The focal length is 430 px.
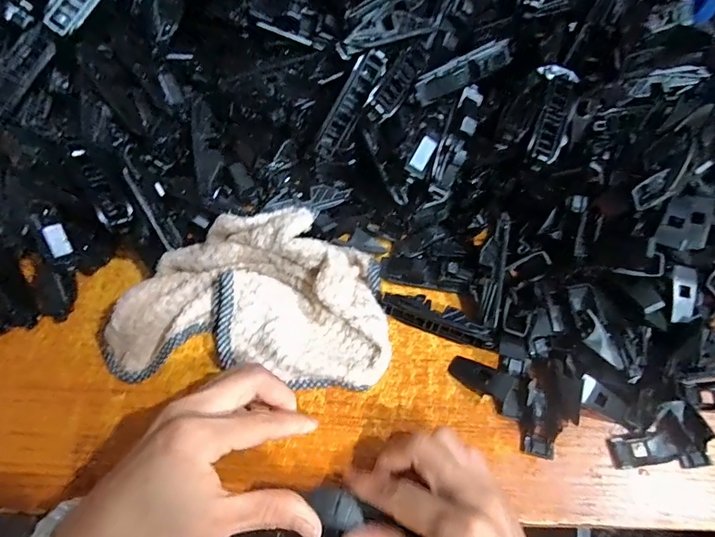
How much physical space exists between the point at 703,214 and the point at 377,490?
278 millimetres

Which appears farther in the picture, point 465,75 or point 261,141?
point 261,141

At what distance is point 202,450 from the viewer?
203 millimetres

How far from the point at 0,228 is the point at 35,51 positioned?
0.129 m

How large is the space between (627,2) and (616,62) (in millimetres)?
47

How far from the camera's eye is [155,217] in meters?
0.306

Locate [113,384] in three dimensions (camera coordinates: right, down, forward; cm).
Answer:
(-15.8, 7.5, 28.4)

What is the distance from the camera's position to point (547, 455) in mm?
266

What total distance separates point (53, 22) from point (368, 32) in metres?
0.220

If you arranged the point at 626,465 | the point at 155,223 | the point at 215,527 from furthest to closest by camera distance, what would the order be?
the point at 155,223
the point at 626,465
the point at 215,527

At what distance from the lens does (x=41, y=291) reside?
30.6 cm

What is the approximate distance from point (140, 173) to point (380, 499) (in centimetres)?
26.0

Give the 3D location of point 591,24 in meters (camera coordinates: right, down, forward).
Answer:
(0.170, -0.177, 0.306)

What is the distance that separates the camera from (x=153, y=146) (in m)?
0.313

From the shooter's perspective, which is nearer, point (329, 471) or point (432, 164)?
point (329, 471)

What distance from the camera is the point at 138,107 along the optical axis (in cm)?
31.2

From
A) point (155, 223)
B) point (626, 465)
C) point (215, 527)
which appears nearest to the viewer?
point (215, 527)

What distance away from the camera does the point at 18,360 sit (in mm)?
294

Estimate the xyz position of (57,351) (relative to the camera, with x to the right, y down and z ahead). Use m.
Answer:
(-0.200, 0.056, 0.295)

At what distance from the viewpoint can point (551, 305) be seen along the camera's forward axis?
292 mm

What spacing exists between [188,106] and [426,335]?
0.237 meters

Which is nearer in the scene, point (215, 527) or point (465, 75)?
point (215, 527)

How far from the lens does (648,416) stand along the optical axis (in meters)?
0.269
